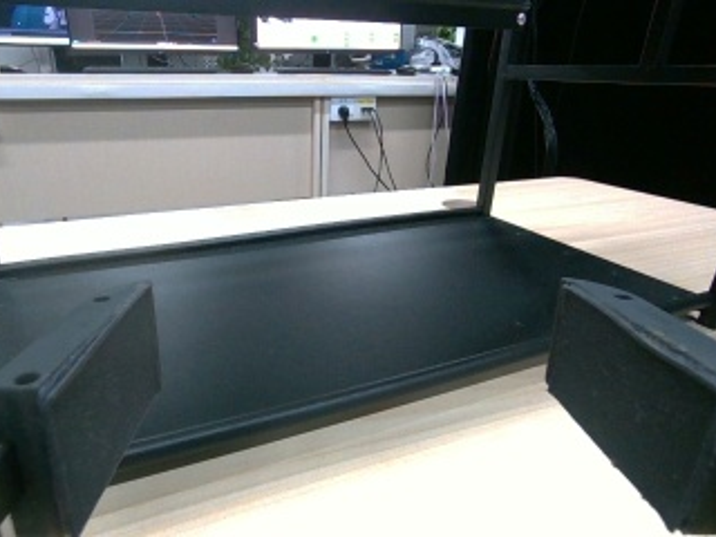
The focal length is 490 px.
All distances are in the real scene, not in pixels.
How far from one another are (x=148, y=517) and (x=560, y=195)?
479mm

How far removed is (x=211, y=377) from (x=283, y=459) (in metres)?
0.041

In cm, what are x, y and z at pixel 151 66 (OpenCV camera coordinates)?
(-68.2, -66.8, 154.0)

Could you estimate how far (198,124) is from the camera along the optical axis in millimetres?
1319

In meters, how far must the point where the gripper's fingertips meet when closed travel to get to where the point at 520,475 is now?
0.079

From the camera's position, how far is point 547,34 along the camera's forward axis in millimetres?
1250

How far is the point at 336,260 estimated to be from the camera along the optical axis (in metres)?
0.282

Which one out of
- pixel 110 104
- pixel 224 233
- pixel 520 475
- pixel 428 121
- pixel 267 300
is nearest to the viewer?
pixel 520 475

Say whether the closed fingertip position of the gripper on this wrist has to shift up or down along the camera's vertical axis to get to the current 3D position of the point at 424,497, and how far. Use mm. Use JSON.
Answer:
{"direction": "down", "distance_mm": 56}

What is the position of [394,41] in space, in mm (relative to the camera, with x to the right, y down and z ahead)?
(129, -822, 1773)

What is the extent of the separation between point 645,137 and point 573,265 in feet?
3.323

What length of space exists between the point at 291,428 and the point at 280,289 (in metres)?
0.100

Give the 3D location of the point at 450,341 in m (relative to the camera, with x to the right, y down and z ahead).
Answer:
(0.037, 0.029, 0.200)

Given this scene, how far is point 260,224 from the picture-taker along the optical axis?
384 mm

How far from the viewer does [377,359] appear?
18.5cm

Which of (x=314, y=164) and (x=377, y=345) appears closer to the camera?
(x=377, y=345)

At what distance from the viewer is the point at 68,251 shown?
312 millimetres

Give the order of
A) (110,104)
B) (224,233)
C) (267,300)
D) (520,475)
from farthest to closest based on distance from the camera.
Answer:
1. (110,104)
2. (224,233)
3. (267,300)
4. (520,475)

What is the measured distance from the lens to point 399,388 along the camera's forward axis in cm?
16.7

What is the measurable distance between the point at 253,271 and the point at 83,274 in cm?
9.2

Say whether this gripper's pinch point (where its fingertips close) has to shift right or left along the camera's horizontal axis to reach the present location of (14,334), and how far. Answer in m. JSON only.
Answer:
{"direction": "left", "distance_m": 0.140}

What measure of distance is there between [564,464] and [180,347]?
5.44 inches

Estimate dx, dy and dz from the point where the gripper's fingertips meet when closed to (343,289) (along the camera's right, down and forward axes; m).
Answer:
(-0.007, 0.003, 0.130)

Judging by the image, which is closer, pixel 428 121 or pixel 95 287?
pixel 95 287

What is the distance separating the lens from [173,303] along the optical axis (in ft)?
0.722

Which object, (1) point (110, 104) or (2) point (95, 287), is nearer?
(2) point (95, 287)

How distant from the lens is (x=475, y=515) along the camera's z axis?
132mm
